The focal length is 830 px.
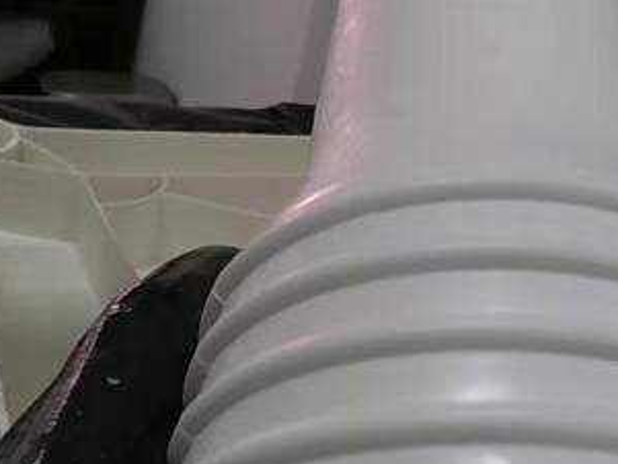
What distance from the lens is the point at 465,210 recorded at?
60 mm

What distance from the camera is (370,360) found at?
59 mm

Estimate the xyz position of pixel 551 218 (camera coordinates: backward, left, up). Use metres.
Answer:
(-0.059, -0.018, 0.001)

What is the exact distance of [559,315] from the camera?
2.23 inches

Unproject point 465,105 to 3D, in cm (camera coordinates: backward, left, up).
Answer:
(-6.5, -1.2, 1.0)

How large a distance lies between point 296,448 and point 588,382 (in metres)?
0.021

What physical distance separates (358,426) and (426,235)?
0.55 inches

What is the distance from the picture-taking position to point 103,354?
0.233ft

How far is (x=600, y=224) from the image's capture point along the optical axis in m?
0.059

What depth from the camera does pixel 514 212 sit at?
0.195 feet

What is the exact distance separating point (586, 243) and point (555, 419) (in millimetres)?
13

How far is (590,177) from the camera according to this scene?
2.37 inches

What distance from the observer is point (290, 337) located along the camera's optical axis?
0.062 metres

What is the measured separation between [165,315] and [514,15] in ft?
0.131

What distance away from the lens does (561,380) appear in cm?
5.6

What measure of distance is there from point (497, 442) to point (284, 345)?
0.054 feet

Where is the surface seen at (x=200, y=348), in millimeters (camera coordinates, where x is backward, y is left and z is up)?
(-67, 8, -9)
